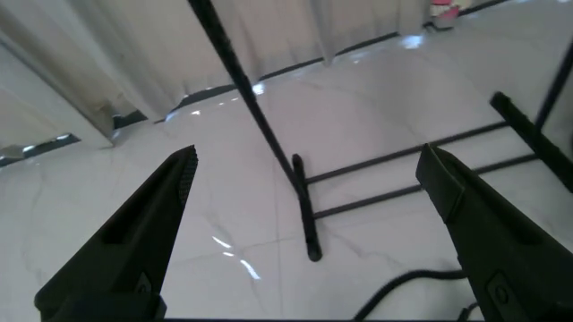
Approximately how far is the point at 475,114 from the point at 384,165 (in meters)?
0.365

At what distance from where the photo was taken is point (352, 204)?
0.916 m

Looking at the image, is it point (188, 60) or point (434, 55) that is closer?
point (434, 55)

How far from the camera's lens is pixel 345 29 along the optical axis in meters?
1.361

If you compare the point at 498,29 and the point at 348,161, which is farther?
the point at 498,29

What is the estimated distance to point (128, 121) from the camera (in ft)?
5.318

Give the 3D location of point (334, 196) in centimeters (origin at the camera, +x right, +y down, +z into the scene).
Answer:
(16.4, 11.4, 95.9)

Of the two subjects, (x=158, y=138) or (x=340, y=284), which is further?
(x=158, y=138)

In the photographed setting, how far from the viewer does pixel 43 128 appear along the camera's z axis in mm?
1585

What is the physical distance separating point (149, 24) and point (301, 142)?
83.3 cm

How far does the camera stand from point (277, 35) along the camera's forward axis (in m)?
1.354

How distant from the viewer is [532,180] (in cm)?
79.7

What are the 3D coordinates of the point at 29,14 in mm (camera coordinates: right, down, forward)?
(-1021, -590, 1159)

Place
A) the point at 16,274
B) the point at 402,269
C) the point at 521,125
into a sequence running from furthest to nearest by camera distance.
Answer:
the point at 16,274 > the point at 521,125 > the point at 402,269

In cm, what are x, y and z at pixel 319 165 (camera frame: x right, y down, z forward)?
(12.6, 1.3, 105.7)

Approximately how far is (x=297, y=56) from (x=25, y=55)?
118.5 cm

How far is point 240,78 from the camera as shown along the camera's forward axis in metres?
0.575

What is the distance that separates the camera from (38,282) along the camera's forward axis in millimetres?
1134

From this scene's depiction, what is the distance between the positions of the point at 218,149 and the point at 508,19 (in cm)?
135.6

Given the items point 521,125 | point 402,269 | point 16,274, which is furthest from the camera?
point 16,274

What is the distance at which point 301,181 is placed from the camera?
101.1 centimetres

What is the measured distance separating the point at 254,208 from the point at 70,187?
1055 mm

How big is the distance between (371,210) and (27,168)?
1.919 metres
